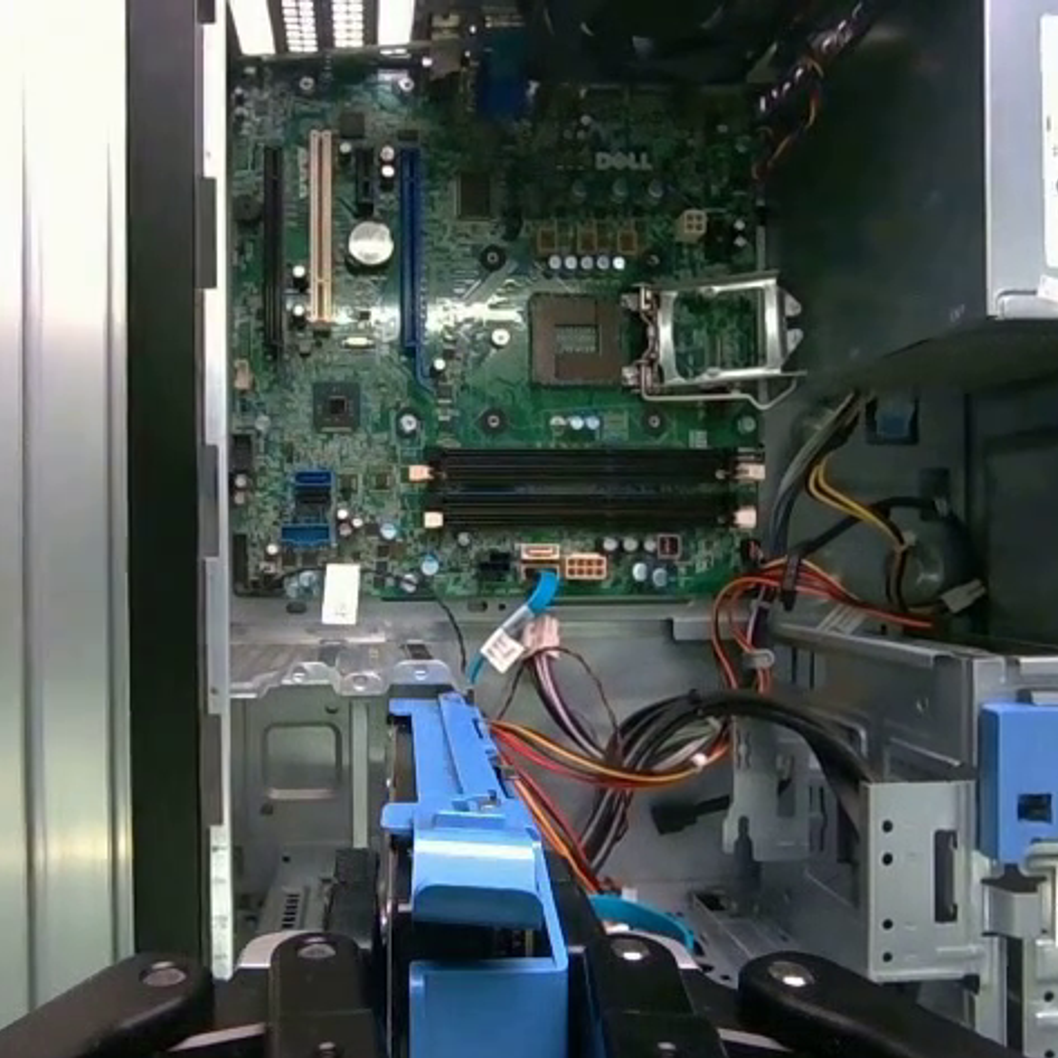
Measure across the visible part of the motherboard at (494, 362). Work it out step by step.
Real span ~ 23.2 cm
Edges: (493, 596), (497, 82)
Span in pixels = sqrt((497 - 493)**2 + (596 - 82)**2) = 514 px
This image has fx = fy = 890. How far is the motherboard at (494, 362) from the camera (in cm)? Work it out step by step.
Depth = focal length * real span / span in pixels = 890 * 23.2 / 514 = 40.2 cm
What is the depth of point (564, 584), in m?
0.407
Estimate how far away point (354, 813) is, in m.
0.405
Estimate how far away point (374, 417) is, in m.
0.401
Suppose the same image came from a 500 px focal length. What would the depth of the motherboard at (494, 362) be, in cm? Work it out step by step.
Depth = focal length * real span / span in pixels = 500 * 23.2 / 514 = 22.6 cm
